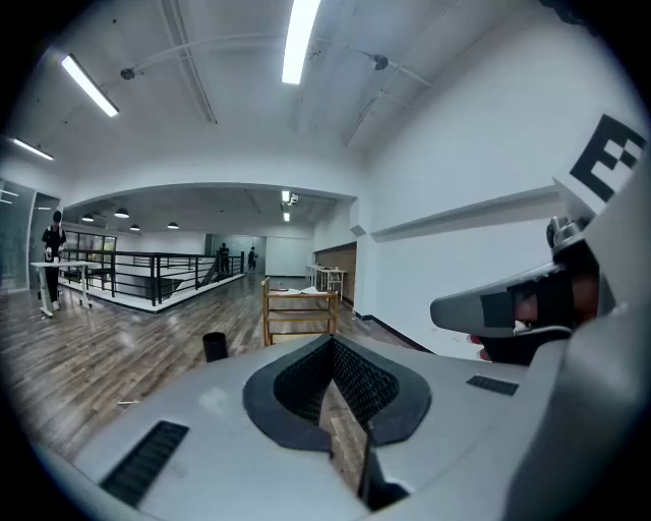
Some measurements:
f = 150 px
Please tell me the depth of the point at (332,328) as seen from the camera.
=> Its depth is about 2160 millimetres.
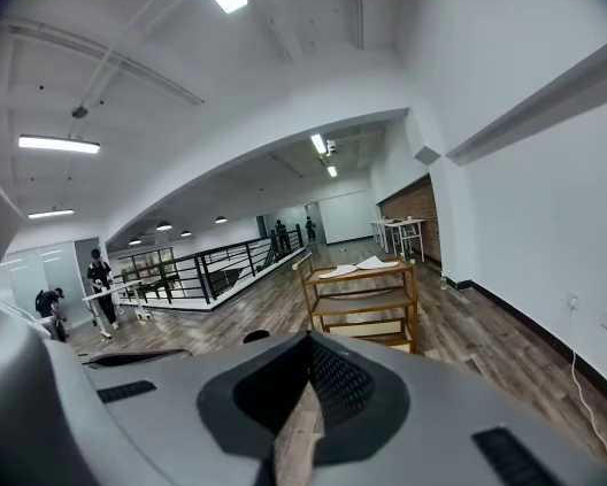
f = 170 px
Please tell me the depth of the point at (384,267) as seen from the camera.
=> Its depth is about 1030 millimetres.
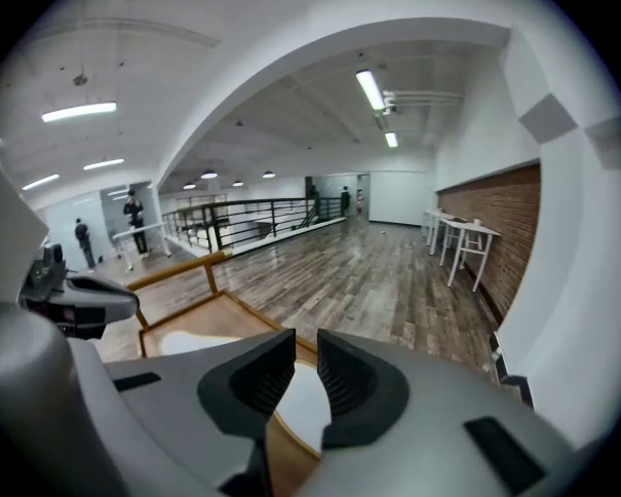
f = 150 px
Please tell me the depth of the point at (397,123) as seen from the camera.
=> Its depth is about 3102 millimetres.
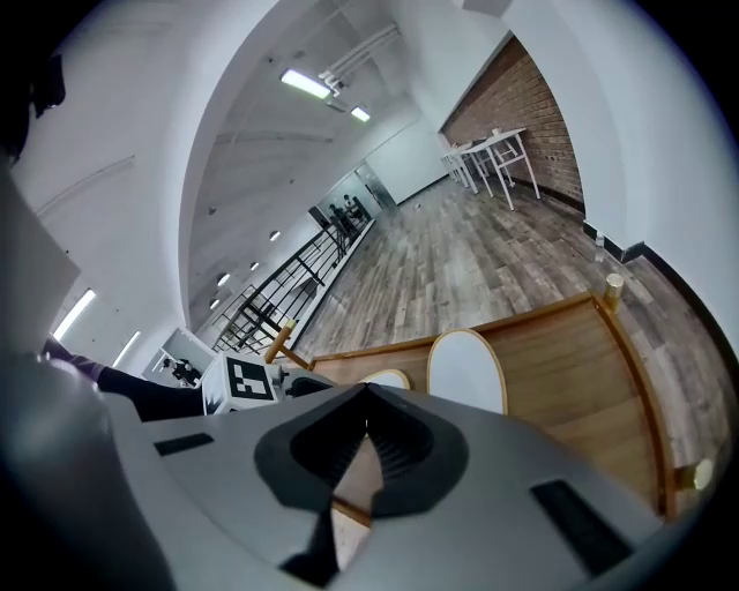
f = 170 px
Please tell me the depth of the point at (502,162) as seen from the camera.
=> Its depth is about 1216 millimetres.
